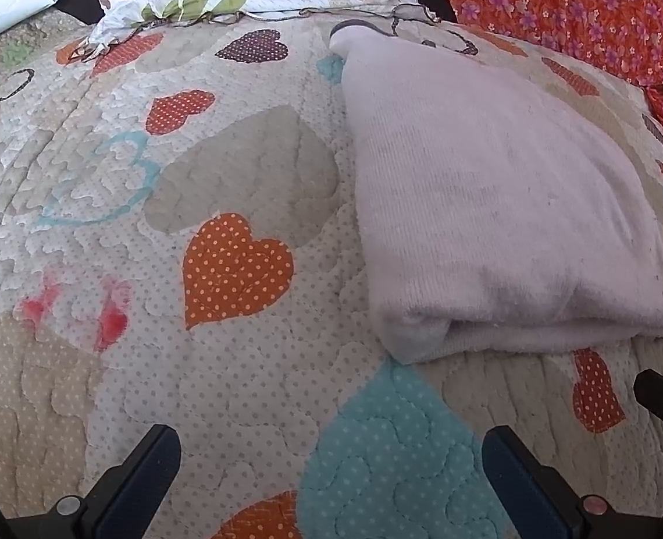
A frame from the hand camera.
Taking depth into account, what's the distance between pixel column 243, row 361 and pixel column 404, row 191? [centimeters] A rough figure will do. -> It comes to 9 centimeters.
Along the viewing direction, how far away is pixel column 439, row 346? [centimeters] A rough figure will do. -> Pixel column 439, row 346 sits about 13 centimeters away.
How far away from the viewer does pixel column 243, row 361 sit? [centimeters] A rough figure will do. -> Estimated at 14 centimeters.
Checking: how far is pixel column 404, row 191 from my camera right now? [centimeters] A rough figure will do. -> Somewhere near 13 centimeters.
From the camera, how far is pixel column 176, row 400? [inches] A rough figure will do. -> Close to 5 inches.
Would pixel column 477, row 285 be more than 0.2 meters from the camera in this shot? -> nope
